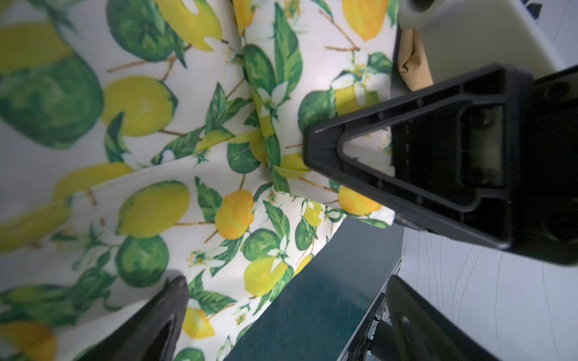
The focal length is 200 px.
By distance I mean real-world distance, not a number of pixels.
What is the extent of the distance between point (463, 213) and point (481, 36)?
0.239 ft

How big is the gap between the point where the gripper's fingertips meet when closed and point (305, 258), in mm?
67

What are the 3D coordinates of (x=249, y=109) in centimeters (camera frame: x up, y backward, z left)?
(3.1, -10.2, 1.9)

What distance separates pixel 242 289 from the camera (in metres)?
0.12

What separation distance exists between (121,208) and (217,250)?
0.04m

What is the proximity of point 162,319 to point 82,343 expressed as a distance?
0.02 m

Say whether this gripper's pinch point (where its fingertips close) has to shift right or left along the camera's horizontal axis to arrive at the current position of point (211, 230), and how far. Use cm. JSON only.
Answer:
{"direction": "left", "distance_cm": 3.5}

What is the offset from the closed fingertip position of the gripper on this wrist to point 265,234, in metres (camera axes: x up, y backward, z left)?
(0.018, -0.028, 0.012)

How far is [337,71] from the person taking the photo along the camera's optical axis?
3.25 inches

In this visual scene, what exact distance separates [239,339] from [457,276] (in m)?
0.68

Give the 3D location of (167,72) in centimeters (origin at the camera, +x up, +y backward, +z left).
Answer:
(3.6, -7.5, 4.4)

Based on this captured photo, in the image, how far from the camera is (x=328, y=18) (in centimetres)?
7.6

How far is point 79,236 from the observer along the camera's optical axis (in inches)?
2.59

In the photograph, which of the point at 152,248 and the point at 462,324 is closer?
the point at 152,248

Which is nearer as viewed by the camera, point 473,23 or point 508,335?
point 473,23

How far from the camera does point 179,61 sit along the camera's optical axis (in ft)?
0.25

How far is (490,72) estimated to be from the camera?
0.260 ft

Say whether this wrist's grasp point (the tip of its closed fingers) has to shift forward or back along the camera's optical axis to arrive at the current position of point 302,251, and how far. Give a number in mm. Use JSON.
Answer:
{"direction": "forward", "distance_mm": 57}

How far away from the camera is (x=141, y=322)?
0.221 feet

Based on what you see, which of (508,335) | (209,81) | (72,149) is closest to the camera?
(72,149)

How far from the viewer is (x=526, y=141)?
76 mm

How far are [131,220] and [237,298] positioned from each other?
0.07 m

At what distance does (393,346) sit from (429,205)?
0.45m

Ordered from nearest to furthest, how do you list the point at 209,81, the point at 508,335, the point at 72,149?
the point at 72,149
the point at 209,81
the point at 508,335

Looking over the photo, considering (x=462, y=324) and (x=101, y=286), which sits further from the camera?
(x=462, y=324)

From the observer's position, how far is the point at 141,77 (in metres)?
0.07

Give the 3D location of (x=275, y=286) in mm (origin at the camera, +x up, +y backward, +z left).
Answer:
(-69, -137, 8)
